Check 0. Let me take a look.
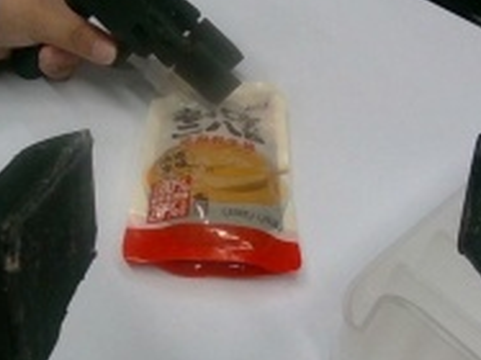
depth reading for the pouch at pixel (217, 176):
12.3 in
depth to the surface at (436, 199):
13.9 in
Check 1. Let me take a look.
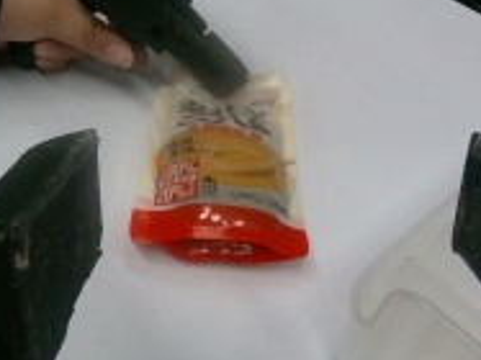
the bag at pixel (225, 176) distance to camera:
11.9 in
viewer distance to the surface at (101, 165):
12.7 in
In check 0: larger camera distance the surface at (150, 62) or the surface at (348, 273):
the surface at (150, 62)
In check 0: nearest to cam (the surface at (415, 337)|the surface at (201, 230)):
the surface at (415, 337)
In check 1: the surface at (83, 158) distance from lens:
3.5 in
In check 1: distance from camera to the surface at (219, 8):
18.6 in
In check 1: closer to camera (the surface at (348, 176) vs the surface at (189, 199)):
the surface at (189, 199)
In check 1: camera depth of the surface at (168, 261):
11.1 in
